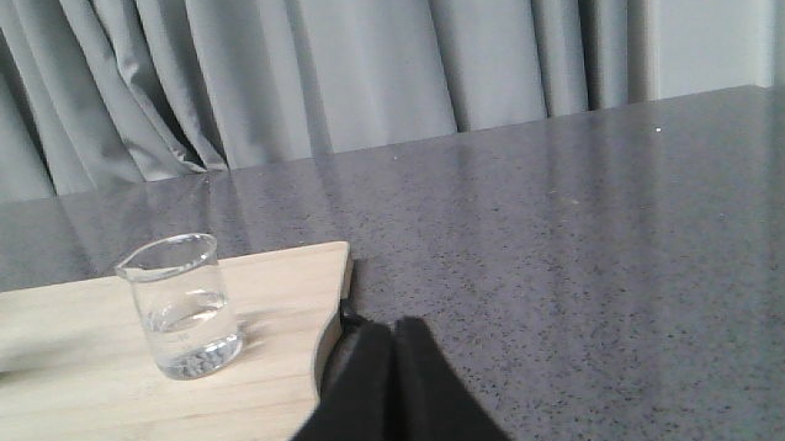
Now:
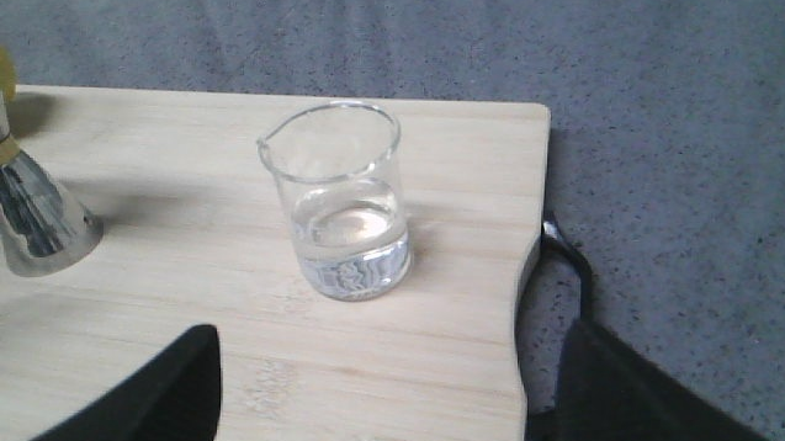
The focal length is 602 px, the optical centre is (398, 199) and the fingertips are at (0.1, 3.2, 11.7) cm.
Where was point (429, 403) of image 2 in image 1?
[250, 418]
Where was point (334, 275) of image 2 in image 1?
[181, 359]
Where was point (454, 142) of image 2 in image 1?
[279, 273]
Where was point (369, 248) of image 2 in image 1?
[207, 337]
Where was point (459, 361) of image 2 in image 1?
[273, 391]
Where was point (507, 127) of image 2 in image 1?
[318, 258]
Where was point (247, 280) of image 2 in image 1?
[115, 384]
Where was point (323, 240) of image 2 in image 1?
[170, 331]
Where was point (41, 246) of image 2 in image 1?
out of view
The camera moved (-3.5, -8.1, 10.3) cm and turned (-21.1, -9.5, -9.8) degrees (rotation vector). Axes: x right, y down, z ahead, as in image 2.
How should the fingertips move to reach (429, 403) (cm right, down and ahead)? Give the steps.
In image 1: (250, 418)
Lens distortion: small
With the camera's turn undone = (250, 418) rotated by (21.1, 9.5, 9.8) degrees = (344, 168)
Shift in y = 168 - 403 = -235 px
Pixels from centre = 168 - 199 = -31 px
Depth = (focal length × move down - pixels from centre × move ahead) / shift = (602 × (-8.1) - (-31) × 10.3) / (-235) = (-4876.2 - (-319.3)) / (-235) = -4556.9 / (-235) = 19.4 cm
Right of the camera = (x - centre x) × depth / focal length = (429 - 398) × 19.4 / 602 = 1.0 cm
Down from the camera = (y - centre y) × depth / focal length = (403 - 199) × 19.4 / 602 = 6.6 cm
Offset = (right, down, depth) - fingertips = (1.0, 6.6, 19.4) - (0.1, 3.2, 11.7) = (0.9, 3.4, 7.7) cm
Between the fingers? no
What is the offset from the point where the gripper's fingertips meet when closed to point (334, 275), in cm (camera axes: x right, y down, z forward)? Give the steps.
In image 1: (181, 359)
Lens distortion: small
With the camera's turn undone = (181, 359) rotated by (21.1, 9.5, 9.8) degrees = (288, 104)
Shift in y = 104 - 275 = -171 px
Pixels from centre = 104 - 199 = -95 px
Depth = (focal length × move down - pixels from centre × move ahead) / shift = (602 × (-8.1) - (-95) × 10.3) / (-171) = (-4876.2 - (-978.5)) / (-171) = -3897.7 / (-171) = 22.8 cm
Right of the camera = (x - centre x) × depth / focal length = (334 - 398) × 22.8 / 602 = -2.4 cm
Down from the camera = (y - centre y) × depth / focal length = (275 - 199) × 22.8 / 602 = 2.9 cm
Offset = (right, down, depth) - fingertips = (-2.4, 2.9, 22.8) - (0.1, 3.2, 11.7) = (-2.5, -0.3, 11.1) cm
Between the fingers? no
